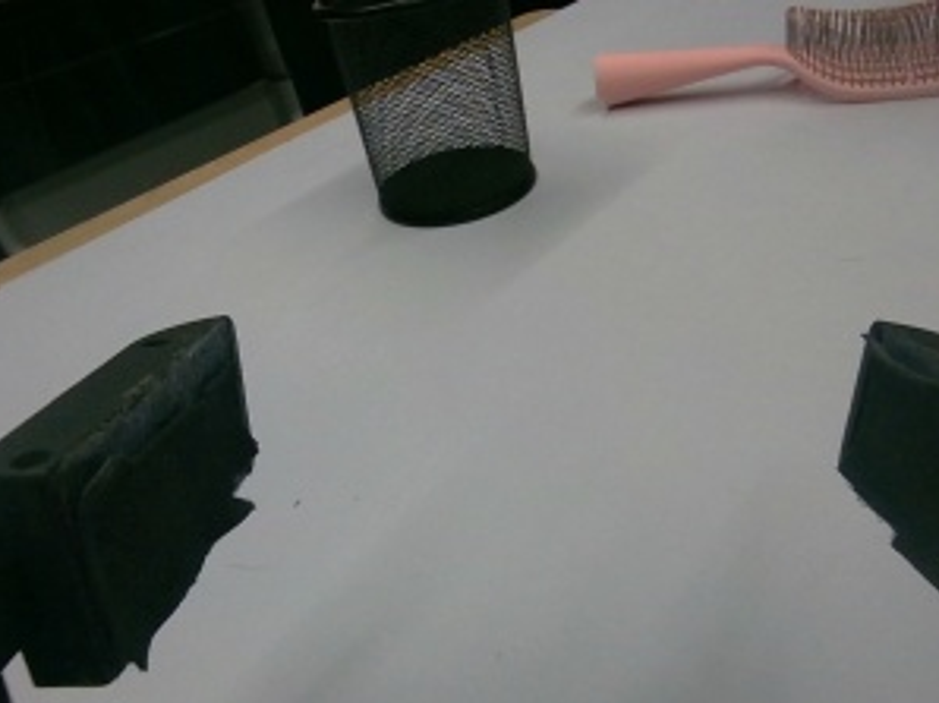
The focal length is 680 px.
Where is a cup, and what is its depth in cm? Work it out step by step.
Pixel: (442, 108)
Edge pixels: (357, 117), (522, 92)
Span in pixels = √((522 − 357)² + (117 − 92)²) = 167 px
Actual span ≈ 7.8 cm
Distance = focal length × actual span ÷ span in pixels = 680 × 7.8 ÷ 167 = 31.8 cm
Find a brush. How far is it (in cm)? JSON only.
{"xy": [855, 42], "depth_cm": 36.1}
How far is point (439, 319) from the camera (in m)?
0.26
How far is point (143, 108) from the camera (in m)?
1.63
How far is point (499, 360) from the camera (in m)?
0.24
